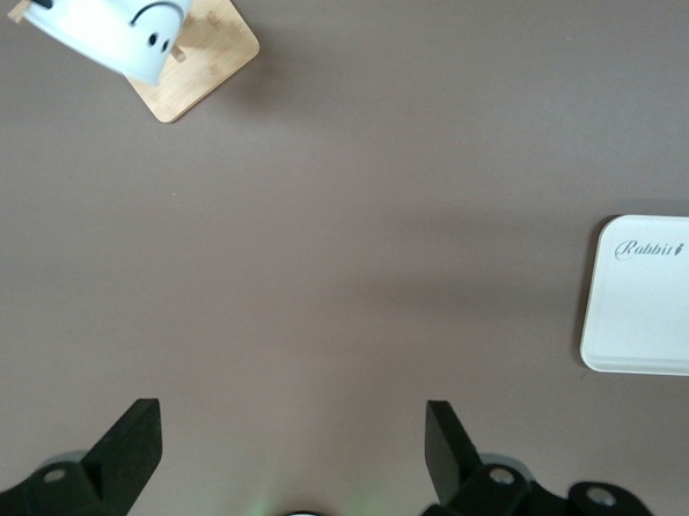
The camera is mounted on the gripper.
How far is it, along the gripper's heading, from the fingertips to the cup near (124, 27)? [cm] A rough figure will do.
14 cm
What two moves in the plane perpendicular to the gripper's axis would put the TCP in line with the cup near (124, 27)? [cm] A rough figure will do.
12 cm to the left, then 20 cm up
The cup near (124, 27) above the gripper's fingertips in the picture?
yes
